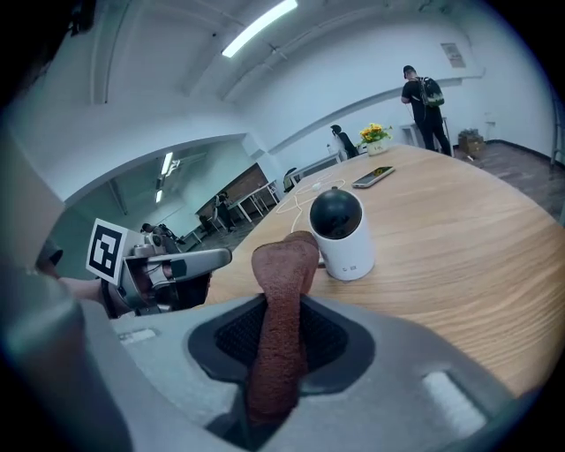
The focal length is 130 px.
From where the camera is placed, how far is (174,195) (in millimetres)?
4925

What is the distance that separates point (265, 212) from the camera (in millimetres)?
3910

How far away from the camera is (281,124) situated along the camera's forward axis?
2.59 meters

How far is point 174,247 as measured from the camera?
2.74 meters

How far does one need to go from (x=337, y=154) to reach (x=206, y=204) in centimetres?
516.0

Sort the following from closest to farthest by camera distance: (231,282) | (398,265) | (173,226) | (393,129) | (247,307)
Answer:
(247,307), (398,265), (231,282), (393,129), (173,226)

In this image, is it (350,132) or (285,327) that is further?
(350,132)

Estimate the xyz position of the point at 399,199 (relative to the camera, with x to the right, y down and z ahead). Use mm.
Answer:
(251, -63, 236)

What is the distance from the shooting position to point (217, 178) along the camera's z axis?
13.795 ft

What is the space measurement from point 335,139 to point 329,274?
283.0 cm

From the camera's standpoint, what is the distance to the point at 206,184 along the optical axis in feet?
15.04

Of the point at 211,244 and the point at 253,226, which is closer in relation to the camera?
the point at 253,226

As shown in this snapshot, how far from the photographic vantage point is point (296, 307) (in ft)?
0.29

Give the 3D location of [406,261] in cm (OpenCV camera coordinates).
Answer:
(15.6, 4.3, 13.3)

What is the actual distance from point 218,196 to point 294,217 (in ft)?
13.74

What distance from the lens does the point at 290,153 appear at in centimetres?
301.6

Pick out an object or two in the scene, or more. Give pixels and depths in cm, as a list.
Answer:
- cloth (281,300): 8.6 cm

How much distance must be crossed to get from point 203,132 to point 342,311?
2.93 metres
